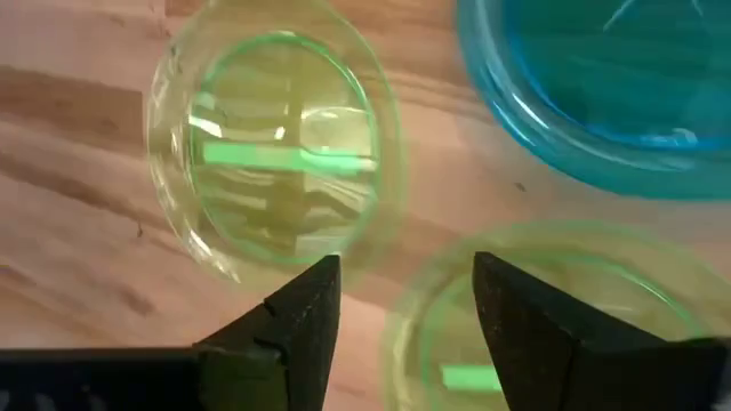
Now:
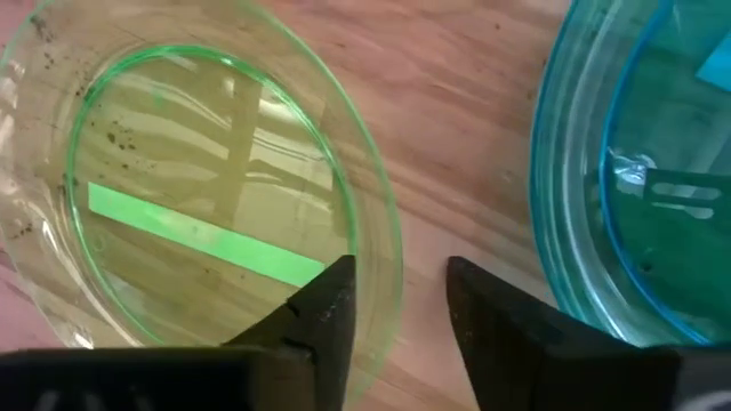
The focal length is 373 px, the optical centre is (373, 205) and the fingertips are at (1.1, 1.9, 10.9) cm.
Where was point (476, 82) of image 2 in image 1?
[428, 8]
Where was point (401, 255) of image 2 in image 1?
[401, 135]
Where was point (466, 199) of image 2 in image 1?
[438, 82]
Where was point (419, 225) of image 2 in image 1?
[412, 109]
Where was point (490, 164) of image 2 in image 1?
[447, 55]
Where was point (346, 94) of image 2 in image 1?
[362, 36]
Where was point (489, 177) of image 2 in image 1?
[448, 63]
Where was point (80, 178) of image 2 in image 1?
[197, 141]
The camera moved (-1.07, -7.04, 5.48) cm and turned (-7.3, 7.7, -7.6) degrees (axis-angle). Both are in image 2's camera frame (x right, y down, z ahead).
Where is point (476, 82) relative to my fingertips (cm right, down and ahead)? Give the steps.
Same point in image 1: (428, 8)
Lens distortion: small
With the camera's turn undone = (428, 8) rotated by (7.3, -7.7, 7.6) degrees = (410, -47)
Parallax in y = -47 - 82 = -129 px
Pixels from centre = -47 - 205 = -252 px
Depth = (focal length · move down - pixels from centre · move ahead) / parallax = (373 · (-7.04) - (-252) · 5.48) / (-129) = (-2625.92 - (-1380.96)) / (-129) = -1244.96 / (-129) = 9.7 cm
Right of the camera = (x - centre x) · depth / focal length = (476 - 373) · 9.7 / 373 = 2.7 cm
Down from the camera = (y - centre y) · depth / focal length = (82 - 205) · 9.7 / 373 = -3.2 cm
From the fingertips = (right, down, depth) - fingertips = (2.7, -3.2, 9.7) - (1.1, 1.9, 10.9) = (1.6, -5.1, -1.2) cm
Is that point where the fingertips would close? no
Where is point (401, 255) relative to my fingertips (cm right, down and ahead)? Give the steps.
Same point in image 1: (401, 135)
Lens distortion: small
With the camera's turn undone = (401, 135) rotated by (7.3, -7.7, 7.6) degrees = (363, 86)
Parallax in y = 86 - 255 = -169 px
Pixels from centre = 86 - 205 = -119 px
Depth = (focal length · move down - pixels from centre · move ahead) / parallax = (373 · (-7.04) - (-119) · 5.48) / (-169) = (-2625.92 - (-652.12)) / (-169) = -1973.8 / (-169) = 11.7 cm
Right of the camera = (x - centre x) · depth / focal length = (401 - 373) · 11.7 / 373 = 0.9 cm
Down from the camera = (y - centre y) · depth / focal length = (255 - 205) · 11.7 / 373 = 1.6 cm
From the fingertips = (right, down, depth) - fingertips = (0.9, 1.6, 11.7) - (1.1, 1.9, 10.9) = (-0.2, -0.3, 0.8) cm
Is that point where the fingertips would close? maybe
